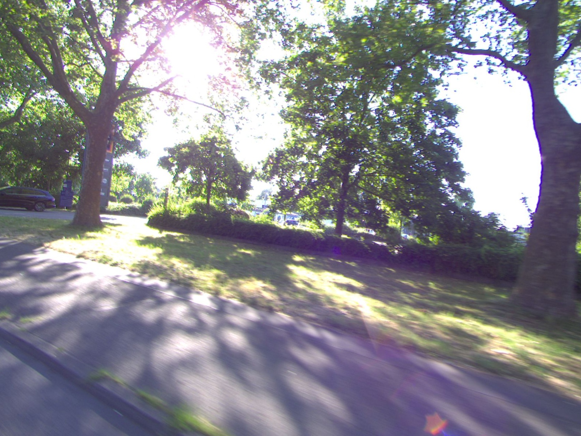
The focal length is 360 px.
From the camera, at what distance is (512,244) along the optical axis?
13892 mm

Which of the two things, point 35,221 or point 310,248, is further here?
point 35,221

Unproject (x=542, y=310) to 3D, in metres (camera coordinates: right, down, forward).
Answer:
(4.87, 1.73, 6.74)

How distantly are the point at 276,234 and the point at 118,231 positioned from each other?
7.69 m

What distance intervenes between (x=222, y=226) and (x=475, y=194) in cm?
1315

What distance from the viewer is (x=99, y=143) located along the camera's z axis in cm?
1574

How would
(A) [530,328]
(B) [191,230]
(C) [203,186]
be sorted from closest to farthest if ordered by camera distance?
(A) [530,328], (B) [191,230], (C) [203,186]

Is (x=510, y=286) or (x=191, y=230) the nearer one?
(x=510, y=286)

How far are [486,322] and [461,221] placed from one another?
1114 cm

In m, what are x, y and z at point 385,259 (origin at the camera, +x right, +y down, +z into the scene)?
(4.08, 1.72, 15.18)

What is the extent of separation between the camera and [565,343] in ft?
18.0

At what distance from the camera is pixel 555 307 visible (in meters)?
6.68

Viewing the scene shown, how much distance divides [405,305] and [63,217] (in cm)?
2362

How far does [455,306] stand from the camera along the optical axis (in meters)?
7.77

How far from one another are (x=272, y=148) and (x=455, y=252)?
9550mm

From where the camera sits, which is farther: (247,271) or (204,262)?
(204,262)

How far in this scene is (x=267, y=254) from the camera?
1509 centimetres

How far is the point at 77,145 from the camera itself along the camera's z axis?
112ft

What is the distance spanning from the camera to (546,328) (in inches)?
243

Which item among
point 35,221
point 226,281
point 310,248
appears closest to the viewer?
point 226,281

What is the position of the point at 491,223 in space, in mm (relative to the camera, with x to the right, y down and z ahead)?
(8067, 212, 14109)

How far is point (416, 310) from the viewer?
7.05 m

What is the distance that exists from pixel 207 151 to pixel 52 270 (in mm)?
14538
